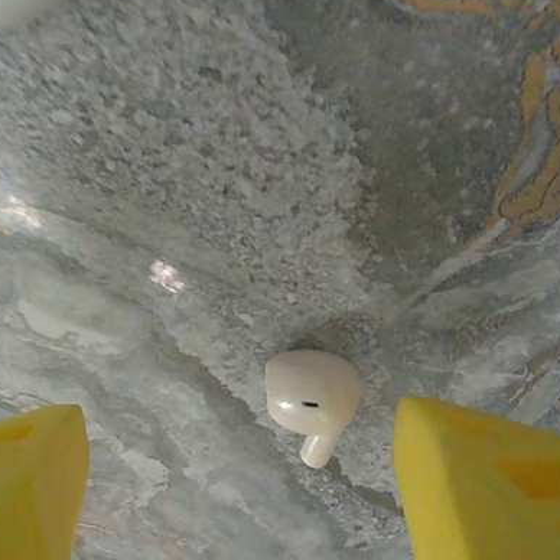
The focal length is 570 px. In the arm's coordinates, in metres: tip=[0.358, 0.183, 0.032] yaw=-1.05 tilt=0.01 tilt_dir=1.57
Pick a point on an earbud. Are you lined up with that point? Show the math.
Earbud: at (313, 387)
Spot straight below the gripper: (240, 357)
Offset right in the picture ~ 0.013 m
Offset up in the picture ~ -0.002 m
Picture right, in the arm's axes = (cos(yaw), sin(yaw)) = (cos(-1.05), sin(-1.05)) = (0.498, -0.867)
Picture up, in the arm's axes = (-sin(yaw), cos(yaw)) = (0.867, 0.498)
Move = offset right * picture right + offset up * picture up = 0.013 * (0.498, -0.867) + (-0.002) * (0.867, 0.498) = (0.005, -0.012) m
Goal = tip + move = (0.358, 0.183) + (0.005, -0.012) = (0.363, 0.171) m
Distance to move = sqrt(0.005**2 + (-0.012)**2) = 0.013 m
Lined up (within 0.02 m)? 0.013 < 0.02, so yes
